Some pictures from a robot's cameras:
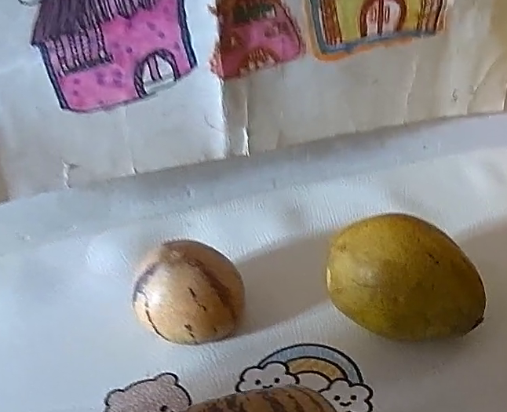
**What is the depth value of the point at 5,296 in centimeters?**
About 30.1 centimeters

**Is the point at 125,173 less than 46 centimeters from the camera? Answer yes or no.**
Yes

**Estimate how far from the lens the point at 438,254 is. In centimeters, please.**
About 23.1 centimeters

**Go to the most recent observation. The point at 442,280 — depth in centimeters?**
About 22.9 centimeters

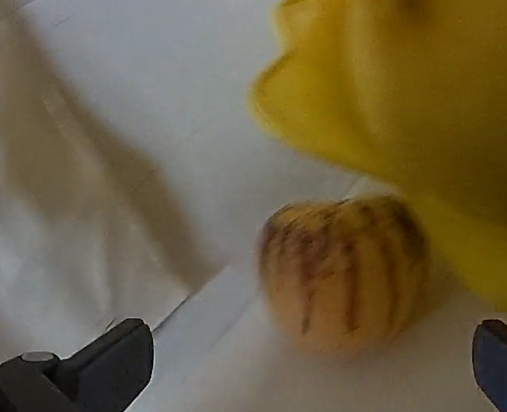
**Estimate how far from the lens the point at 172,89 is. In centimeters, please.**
About 18.0 centimeters

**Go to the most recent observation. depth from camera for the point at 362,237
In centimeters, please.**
About 16.3 centimeters

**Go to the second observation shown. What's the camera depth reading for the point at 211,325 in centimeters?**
About 20.9 centimeters

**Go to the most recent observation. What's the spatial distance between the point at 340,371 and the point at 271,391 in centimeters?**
About 2.4 centimeters

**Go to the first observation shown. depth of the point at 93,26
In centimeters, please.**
About 27.6 centimeters

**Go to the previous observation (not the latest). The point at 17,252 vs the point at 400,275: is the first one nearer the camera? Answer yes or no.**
No

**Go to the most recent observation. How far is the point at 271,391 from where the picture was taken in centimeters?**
About 19.0 centimeters

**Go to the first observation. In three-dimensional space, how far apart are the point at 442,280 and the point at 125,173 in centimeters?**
About 17.4 centimeters

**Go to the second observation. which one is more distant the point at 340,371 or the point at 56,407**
The point at 340,371

